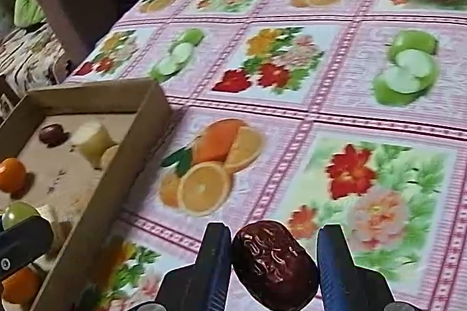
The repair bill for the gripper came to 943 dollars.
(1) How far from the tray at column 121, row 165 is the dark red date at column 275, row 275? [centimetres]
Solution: about 21.7cm
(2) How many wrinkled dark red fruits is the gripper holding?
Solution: One
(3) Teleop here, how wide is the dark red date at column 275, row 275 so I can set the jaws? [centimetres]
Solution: about 2.1cm
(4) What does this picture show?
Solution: A gripper holds a dark red, wrinkled date over a table covered with a fruit and flower print cloth, with a cardboard box of fruit to the left.
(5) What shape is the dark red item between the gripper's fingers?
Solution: Oval
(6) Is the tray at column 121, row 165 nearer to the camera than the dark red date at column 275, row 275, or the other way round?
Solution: the dark red date
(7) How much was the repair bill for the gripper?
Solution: 943 dollars
